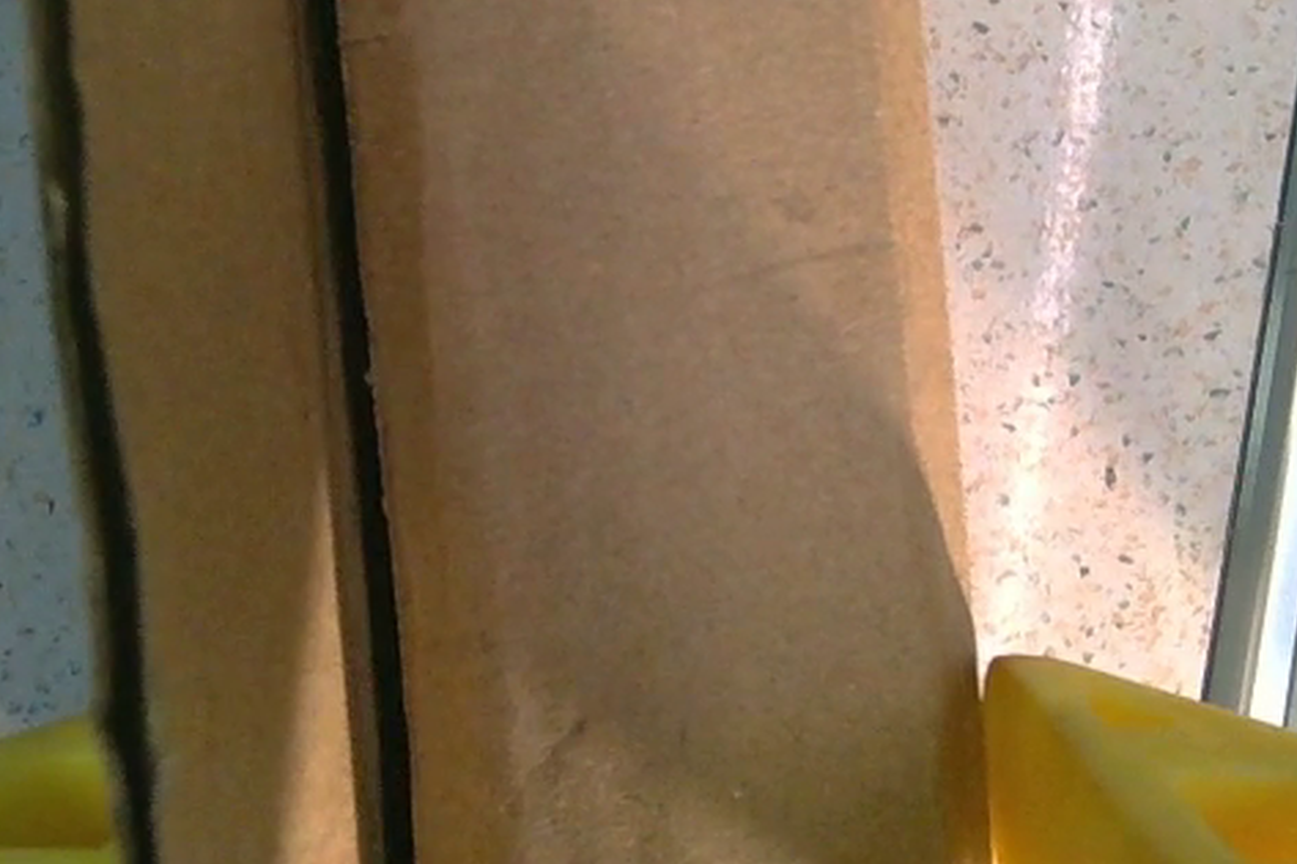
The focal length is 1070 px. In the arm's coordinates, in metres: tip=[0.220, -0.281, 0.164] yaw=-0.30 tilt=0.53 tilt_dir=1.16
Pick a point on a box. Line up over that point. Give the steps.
Box: pixel (607, 267)
Going straight down, the gripper lands at: (677, 711)
Gap right in the image ~ -0.006 m
Gap up in the image ~ 0.037 m
Image right, in the arm's axes = (cos(yaw), sin(yaw)) = (cos(-0.30), sin(-0.30)) = (0.955, -0.296)
Image up, in the arm's axes = (-sin(yaw), cos(yaw)) = (0.296, 0.955)
Move = gap right * image right + gap up * image up = -0.006 * (0.955, -0.296) + 0.037 * (0.296, 0.955) = (0.005, 0.037) m
New position = tip + move = (0.220, -0.281) + (0.005, 0.037) = (0.225, -0.244) m
Distance to move = sqrt(0.005**2 + 0.037**2) = 0.037 m
Lined up before moving (within 0.02 m)? 0.037 >= 0.02, so no
